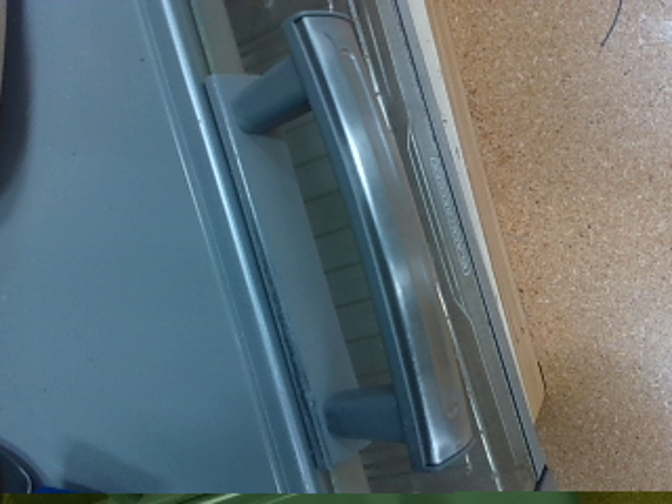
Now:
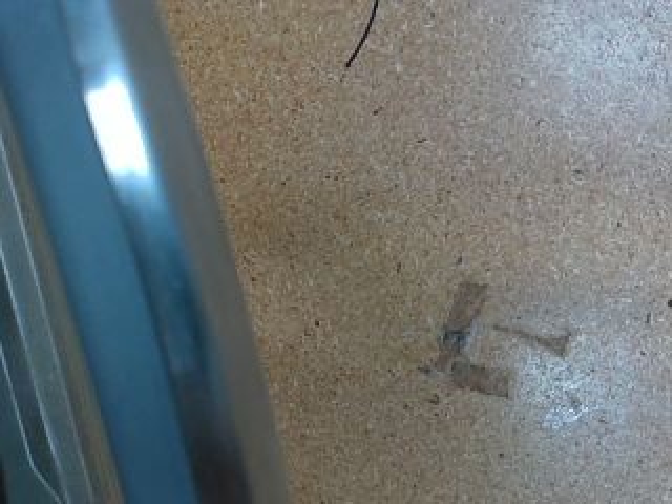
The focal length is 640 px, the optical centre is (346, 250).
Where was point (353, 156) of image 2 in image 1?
[610, 105]
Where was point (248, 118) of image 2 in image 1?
[529, 90]
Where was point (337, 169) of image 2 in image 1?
[598, 115]
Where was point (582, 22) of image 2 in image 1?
out of view
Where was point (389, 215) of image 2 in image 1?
[640, 142]
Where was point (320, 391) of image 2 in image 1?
[594, 275]
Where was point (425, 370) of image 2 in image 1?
out of view
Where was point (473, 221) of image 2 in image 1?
out of view
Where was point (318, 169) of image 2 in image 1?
[583, 117]
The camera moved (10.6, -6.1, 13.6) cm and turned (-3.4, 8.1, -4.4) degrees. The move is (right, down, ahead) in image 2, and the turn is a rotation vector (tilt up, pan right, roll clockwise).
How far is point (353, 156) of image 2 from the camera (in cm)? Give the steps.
Match in image 1: (610, 105)
Lens distortion: small
Corrected for the turn = (610, 105) rotated by (3.4, -8.1, 4.4) degrees = (523, 89)
Parallax in x = 523 − 353 = 170 px
Pixels from centre = 523 − 346 = 177 px
Depth = (focal length × move right − pixels from centre × move ahead) / parallax = (640 × 10.6 − 177 × 13.6) / 170 = (6784 − 2407.2) / 170 = 4376.8 / 170 = 25.7 cm
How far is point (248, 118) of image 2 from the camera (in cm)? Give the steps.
Match in image 1: (529, 90)
Lens distortion: small
Corrected for the turn = (529, 90) rotated by (3.4, -8.1, 4.4) degrees = (449, 66)
Parallax in x = 449 − 248 = 201 px
Pixels from centre = 449 − 346 = 103 px
Depth = (focal length × move right − pixels from centre × move ahead) / parallax = (640 × 10.6 − 103 × 13.6) / 201 = (6784 − 1400.8) / 201 = 5383.2 / 201 = 26.8 cm
